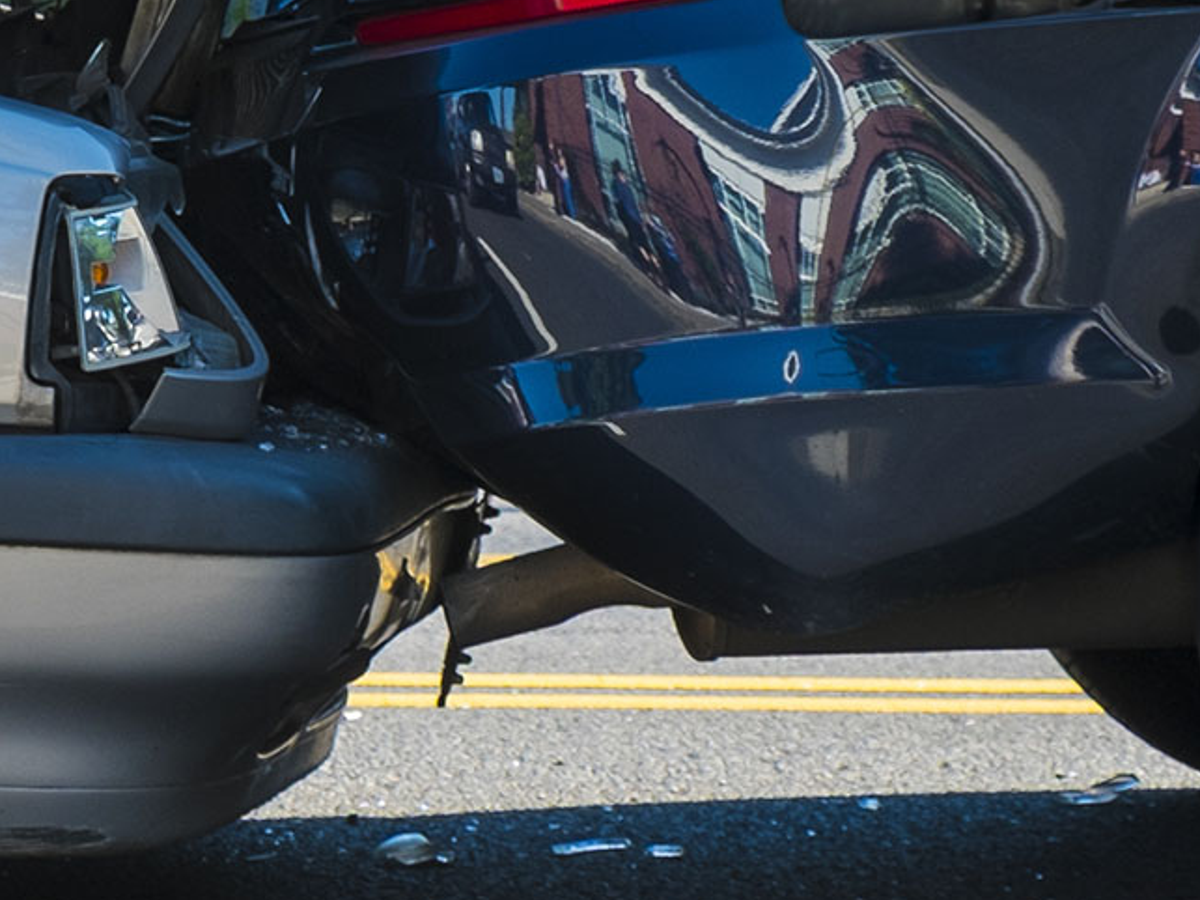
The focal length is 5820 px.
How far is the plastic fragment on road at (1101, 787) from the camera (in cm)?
813.3
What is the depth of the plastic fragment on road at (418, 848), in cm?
748.4
